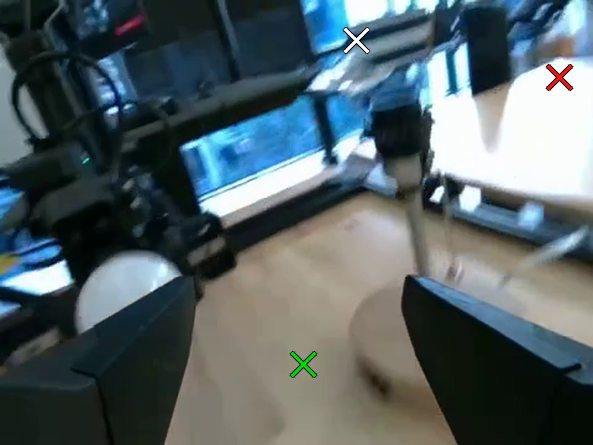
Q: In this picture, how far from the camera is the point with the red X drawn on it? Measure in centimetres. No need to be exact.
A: 109 cm
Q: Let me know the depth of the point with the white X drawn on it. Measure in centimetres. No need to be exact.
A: 219 cm
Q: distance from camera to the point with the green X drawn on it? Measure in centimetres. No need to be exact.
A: 39 cm
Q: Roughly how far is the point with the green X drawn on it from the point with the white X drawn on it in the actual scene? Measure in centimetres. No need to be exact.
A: 215 cm
